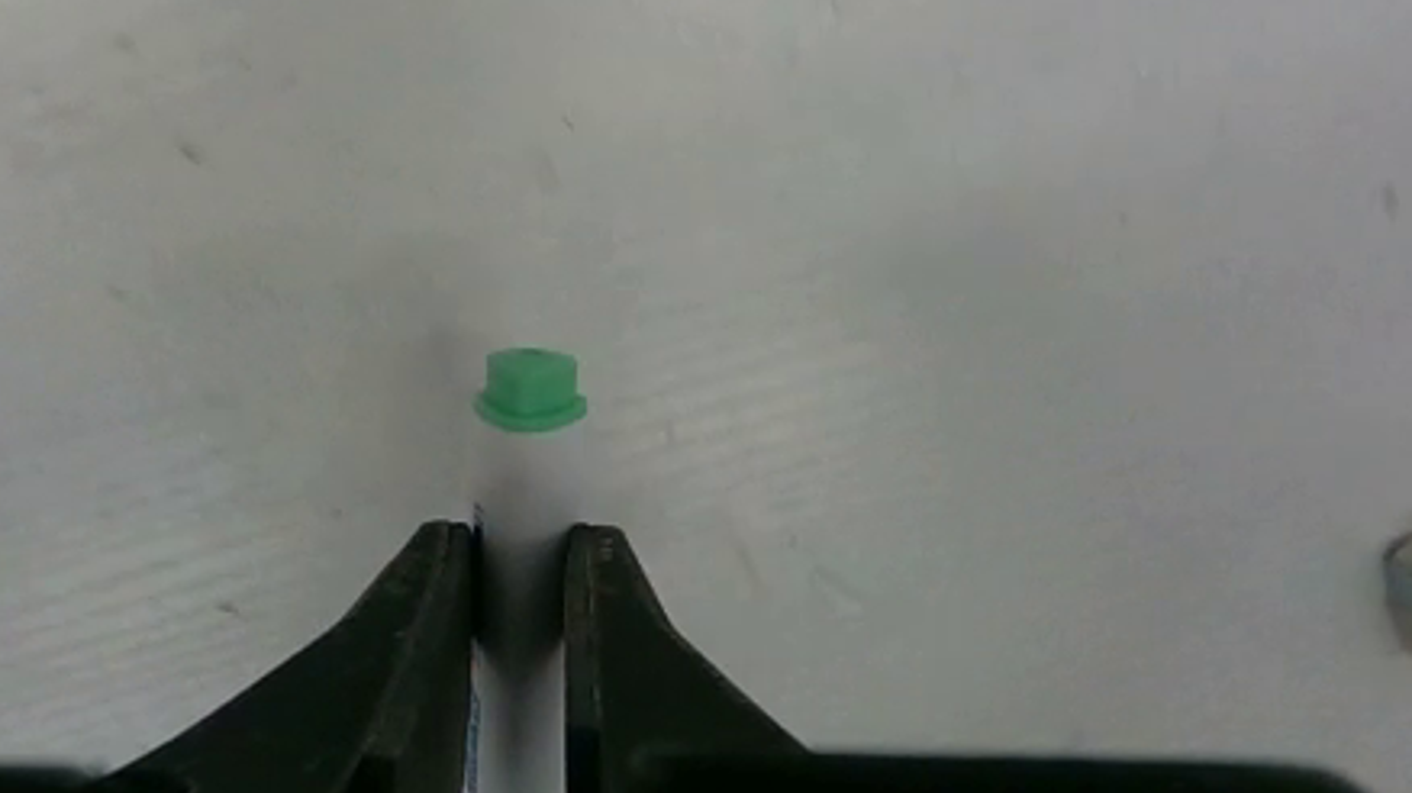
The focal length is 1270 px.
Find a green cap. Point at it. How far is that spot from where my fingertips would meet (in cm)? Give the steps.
Where the fingertips would meet: at (520, 548), depth ≈ 14.9 cm
Green cap: at (530, 394), depth ≈ 14.2 cm
Ahead = object depth - fingertip depth = 14.2 - 14.9 = -0.7 cm
Right of the fingertips ≈ 0.1 cm
Down from the fingertips ≈ -1.8 cm
Straight-line distance = sqrt(ahead^2 + right^2 + down^2) = sqrt((-0.7)^2 + 0.1^2 + (-1.8)^2) = 1.9 cm
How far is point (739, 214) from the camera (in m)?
0.167
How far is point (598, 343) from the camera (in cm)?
17.1
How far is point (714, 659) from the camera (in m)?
0.186
